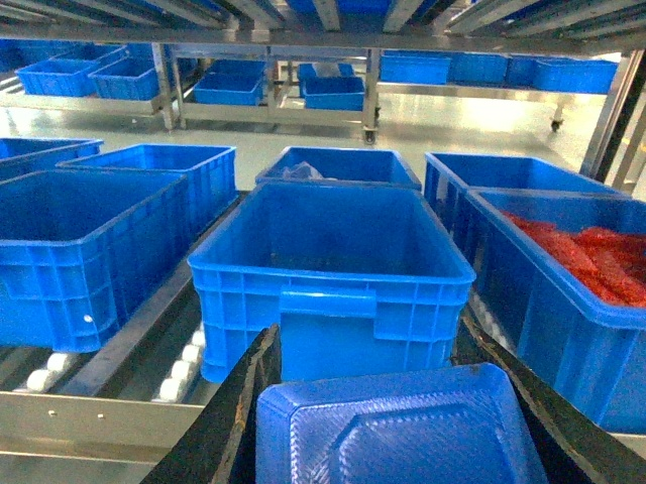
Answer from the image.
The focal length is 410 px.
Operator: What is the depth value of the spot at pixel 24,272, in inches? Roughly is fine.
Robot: 20in.
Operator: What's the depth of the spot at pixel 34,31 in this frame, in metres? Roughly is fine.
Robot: 1.05m.
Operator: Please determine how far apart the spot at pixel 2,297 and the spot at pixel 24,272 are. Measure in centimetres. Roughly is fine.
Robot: 6cm.
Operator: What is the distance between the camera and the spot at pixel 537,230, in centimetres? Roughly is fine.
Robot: 77cm.
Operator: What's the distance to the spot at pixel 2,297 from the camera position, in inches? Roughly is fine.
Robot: 20in.
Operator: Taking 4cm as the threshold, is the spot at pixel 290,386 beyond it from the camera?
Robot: Yes.
